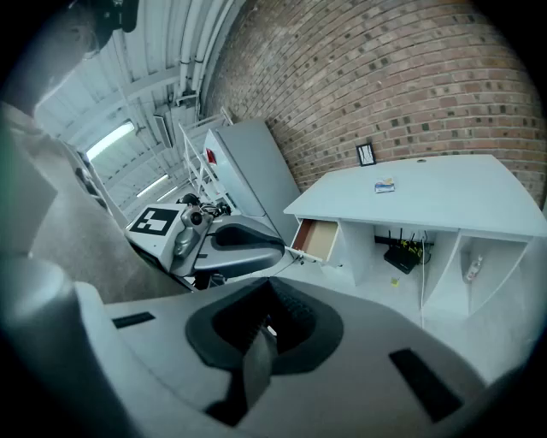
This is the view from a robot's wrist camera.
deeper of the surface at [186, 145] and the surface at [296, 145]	The surface at [186, 145]
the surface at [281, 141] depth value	1.218 metres
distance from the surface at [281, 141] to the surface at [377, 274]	1.478 metres
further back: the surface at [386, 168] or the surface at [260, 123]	The surface at [260, 123]
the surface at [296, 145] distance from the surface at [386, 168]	0.797 metres
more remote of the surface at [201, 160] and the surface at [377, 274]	The surface at [201, 160]
